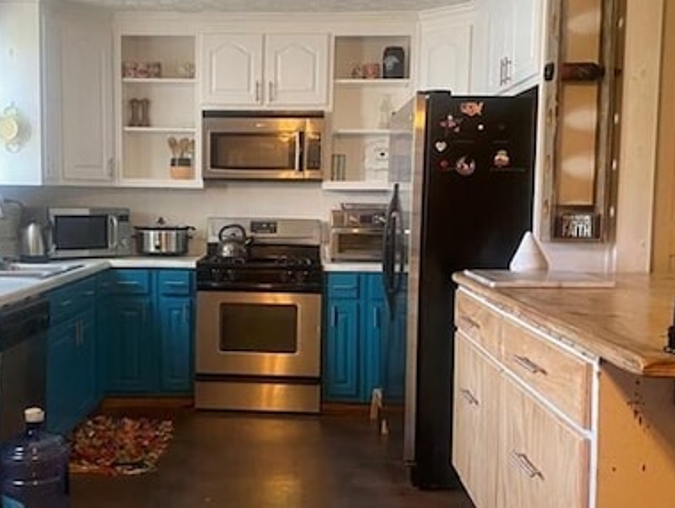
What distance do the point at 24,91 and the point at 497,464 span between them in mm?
3188

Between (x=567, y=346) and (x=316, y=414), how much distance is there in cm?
284

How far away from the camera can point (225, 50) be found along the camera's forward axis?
16.2 feet

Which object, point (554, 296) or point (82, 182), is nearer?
point (554, 296)

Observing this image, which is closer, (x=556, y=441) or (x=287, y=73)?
(x=556, y=441)

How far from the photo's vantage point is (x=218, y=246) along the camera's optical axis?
5076 millimetres

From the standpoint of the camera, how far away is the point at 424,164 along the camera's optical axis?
353cm

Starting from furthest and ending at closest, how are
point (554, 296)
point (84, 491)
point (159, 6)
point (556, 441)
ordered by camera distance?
point (159, 6), point (84, 491), point (554, 296), point (556, 441)

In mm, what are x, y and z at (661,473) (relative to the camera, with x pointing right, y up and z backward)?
(717, -490, -1937)

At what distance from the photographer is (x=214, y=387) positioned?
473 cm

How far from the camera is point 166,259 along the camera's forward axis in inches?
189

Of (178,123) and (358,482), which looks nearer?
(358,482)

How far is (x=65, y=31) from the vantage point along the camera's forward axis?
4680 millimetres

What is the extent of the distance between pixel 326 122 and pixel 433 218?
1727 mm

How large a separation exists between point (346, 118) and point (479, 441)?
277 cm

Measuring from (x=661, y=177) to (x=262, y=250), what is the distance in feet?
7.95

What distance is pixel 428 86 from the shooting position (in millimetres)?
4958

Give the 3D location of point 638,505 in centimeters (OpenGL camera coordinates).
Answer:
(67, -56, -193)

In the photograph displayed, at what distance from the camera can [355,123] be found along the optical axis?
527 centimetres

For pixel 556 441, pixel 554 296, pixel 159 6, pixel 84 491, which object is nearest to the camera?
pixel 556 441

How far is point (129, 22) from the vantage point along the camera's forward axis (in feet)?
16.1

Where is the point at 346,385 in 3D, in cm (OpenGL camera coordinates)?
(5, -76, -480)

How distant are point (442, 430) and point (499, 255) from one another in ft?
2.57
